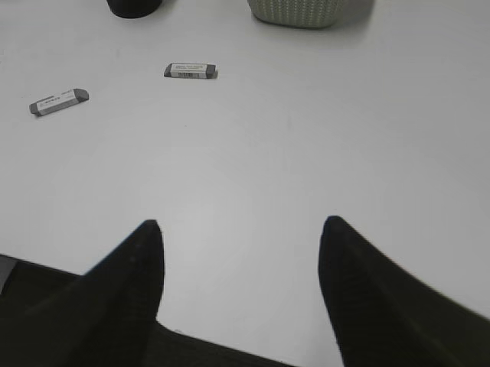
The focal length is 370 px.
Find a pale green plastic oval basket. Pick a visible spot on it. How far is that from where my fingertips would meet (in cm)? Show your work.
Where the fingertips would meet: at (242, 248), depth: about 12.1 cm
Pale green plastic oval basket: at (293, 13), depth: about 47.2 cm
Ahead = object depth - fingertip depth = 47.2 - 12.1 = 35.1 cm
Right of the fingertips: about 6.0 cm
Down from the fingertips: about -22.1 cm
Distance = sqrt(ahead^2 + right^2 + down^2) = sqrt(35.1^2 + 6.0^2 + (-22.1)^2) = 41.9 cm
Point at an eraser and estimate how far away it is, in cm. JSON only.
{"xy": [72, 97], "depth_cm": 44.3}
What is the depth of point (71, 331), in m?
0.065
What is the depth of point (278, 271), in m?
0.335
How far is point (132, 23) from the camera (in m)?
0.520
